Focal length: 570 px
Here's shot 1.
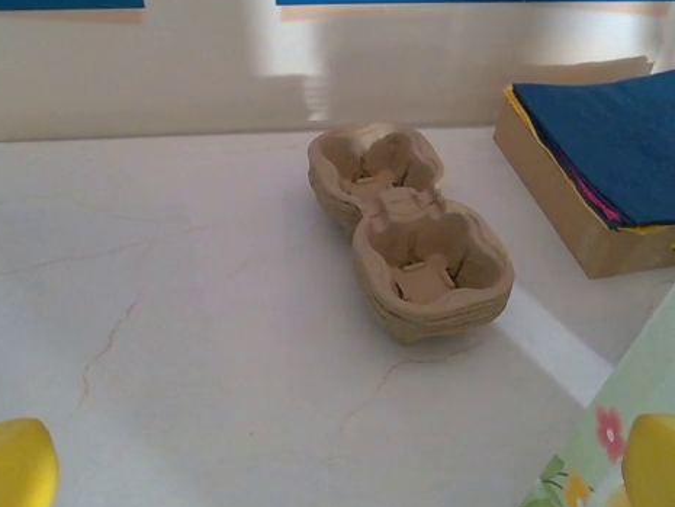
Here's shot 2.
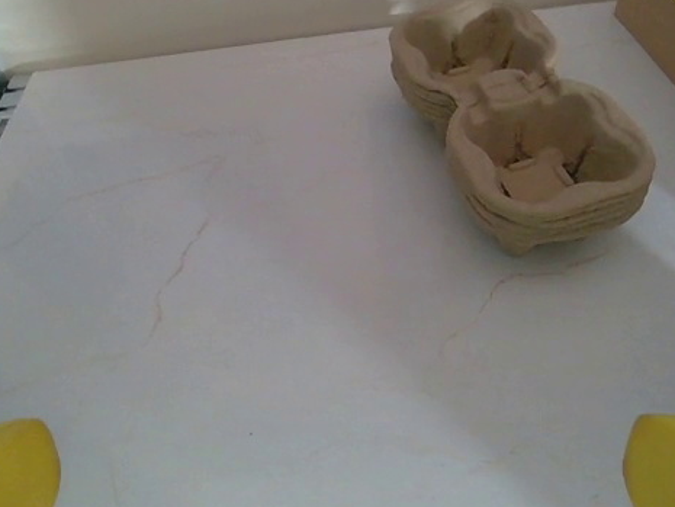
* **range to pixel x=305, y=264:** 38.3 cm
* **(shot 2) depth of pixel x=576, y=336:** 33.1 cm
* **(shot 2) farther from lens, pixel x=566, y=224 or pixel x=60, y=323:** pixel x=60, y=323
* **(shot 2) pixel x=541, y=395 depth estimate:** 31.3 cm
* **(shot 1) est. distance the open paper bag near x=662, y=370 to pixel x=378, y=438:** 22.4 cm
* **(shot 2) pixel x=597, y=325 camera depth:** 33.3 cm
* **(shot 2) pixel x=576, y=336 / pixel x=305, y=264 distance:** 17.2 cm
